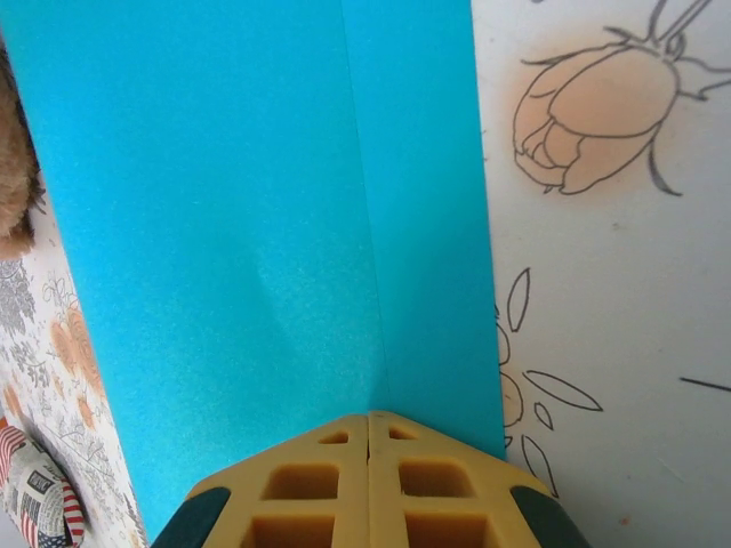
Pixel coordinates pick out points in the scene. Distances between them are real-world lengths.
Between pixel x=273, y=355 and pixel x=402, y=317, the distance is 3.6 centimeters.
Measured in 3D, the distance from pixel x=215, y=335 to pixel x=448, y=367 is 6.1 centimeters.
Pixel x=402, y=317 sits 7.9 centimeters from the camera.
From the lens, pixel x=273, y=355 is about 10.0 centimeters away.
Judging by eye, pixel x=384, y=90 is 7.1 centimeters from the camera.
